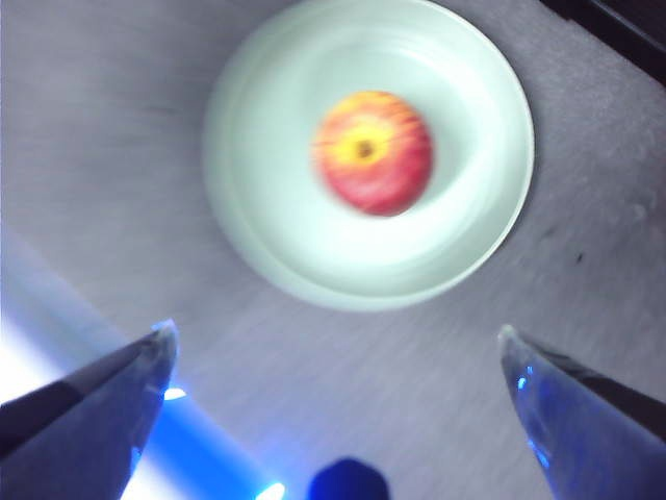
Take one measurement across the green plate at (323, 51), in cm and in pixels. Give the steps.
Actual span ≈ 21.5 cm
Opposite edges: (204, 155), (533, 155)
Span in the image = 533 - 204 = 329 px
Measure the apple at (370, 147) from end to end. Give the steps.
Actual span ≈ 6.6 cm
Opposite edges: (329, 112), (423, 191)
Span in the image = √((423 - 329)² + (191 - 112)²) = 123 px
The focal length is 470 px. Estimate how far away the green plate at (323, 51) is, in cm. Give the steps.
Distance from the camera = focal length · actual span / span in the image = 470 · 21.5 / 329 = 30.7 cm
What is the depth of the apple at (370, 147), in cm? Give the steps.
Distance from the camera = focal length · actual span / span in the image = 470 · 6.6 / 123 = 25.2 cm
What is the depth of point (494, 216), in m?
0.292
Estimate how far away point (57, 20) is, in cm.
34.0
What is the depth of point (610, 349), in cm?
29.6
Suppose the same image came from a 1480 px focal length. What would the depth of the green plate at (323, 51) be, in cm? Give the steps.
Distance from the camera = focal length · actual span / span in the image = 1480 · 21.5 / 329 = 96.7 cm
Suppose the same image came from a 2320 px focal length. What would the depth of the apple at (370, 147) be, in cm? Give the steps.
Distance from the camera = focal length · actual span / span in the image = 2320 · 6.6 / 123 = 124.5 cm
